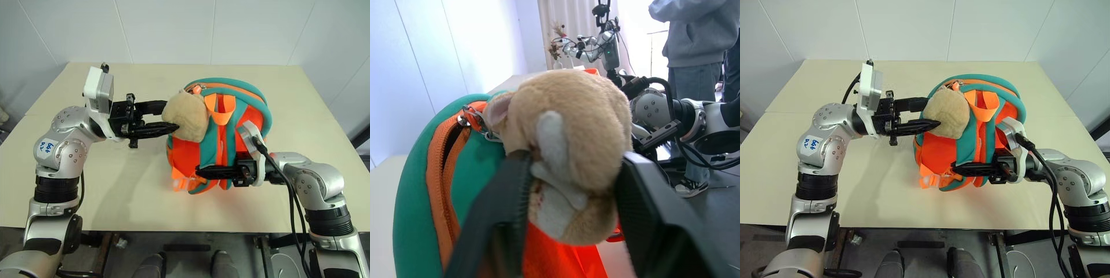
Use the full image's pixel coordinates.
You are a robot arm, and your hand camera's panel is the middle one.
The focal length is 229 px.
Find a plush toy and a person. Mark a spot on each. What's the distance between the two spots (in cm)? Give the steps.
Plush toy: at (572, 127), depth ≈ 8.0 cm
Person: at (694, 35), depth ≈ 100.5 cm
Difference across the image ≈ 76.9 cm
Depth difference = 100.5 − 8.0 = 92.5 cm
Total distance = √(difference across the image² + depth difference²) = √(76.9² + 92.5²) = 120.3 cm
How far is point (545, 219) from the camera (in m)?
0.092
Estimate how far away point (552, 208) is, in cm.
9.1
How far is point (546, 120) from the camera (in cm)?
8.3
